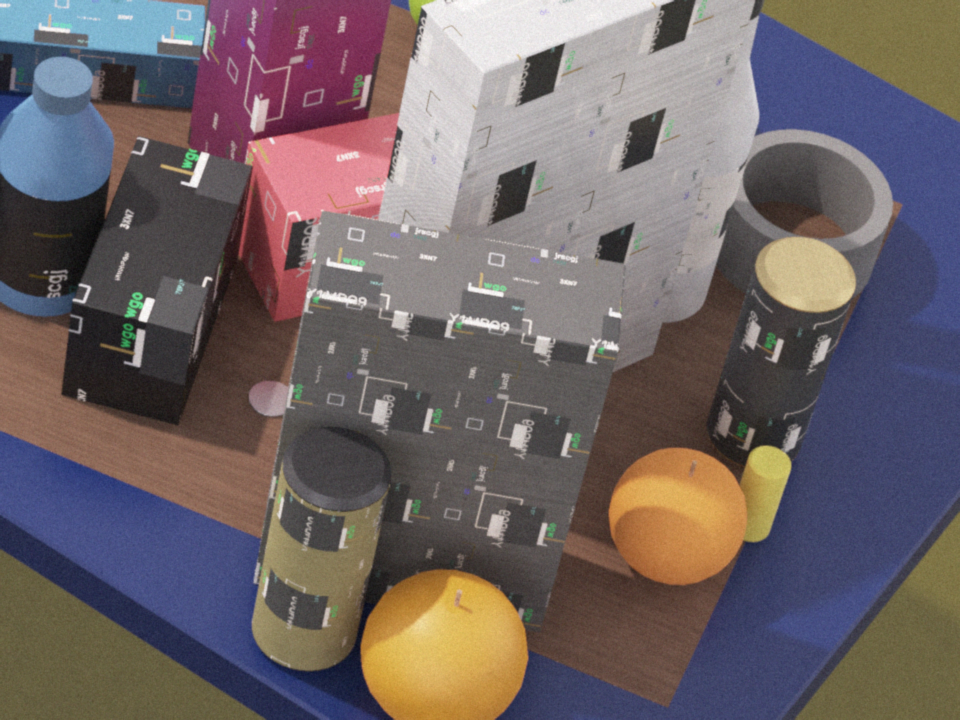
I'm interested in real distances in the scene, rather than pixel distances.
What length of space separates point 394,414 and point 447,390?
3.2 cm

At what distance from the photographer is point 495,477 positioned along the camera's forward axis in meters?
1.861

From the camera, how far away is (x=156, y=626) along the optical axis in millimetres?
1922

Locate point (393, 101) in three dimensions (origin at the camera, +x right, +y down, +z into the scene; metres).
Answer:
(-0.050, -0.150, 2.194)

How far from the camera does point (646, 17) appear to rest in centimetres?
184.7

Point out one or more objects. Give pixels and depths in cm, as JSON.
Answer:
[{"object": "can", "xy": [780, 348], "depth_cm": 197.1}, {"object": "coin", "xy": [268, 398], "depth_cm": 202.1}]

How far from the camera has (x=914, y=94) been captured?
339.5 centimetres

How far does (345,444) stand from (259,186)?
253 millimetres

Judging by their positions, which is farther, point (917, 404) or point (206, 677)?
point (917, 404)

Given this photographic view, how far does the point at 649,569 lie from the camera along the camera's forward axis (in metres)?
1.952

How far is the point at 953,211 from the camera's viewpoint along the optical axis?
86.94 inches

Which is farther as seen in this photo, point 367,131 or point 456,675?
point 367,131

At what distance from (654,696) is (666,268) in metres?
0.243

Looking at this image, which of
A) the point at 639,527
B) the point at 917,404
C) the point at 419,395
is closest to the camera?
the point at 419,395

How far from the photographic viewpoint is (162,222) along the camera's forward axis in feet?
6.549

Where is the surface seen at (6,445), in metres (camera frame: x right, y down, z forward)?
(-0.246, 0.044, 1.972)

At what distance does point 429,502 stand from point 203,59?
34.2cm

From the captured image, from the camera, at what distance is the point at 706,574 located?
6.415ft
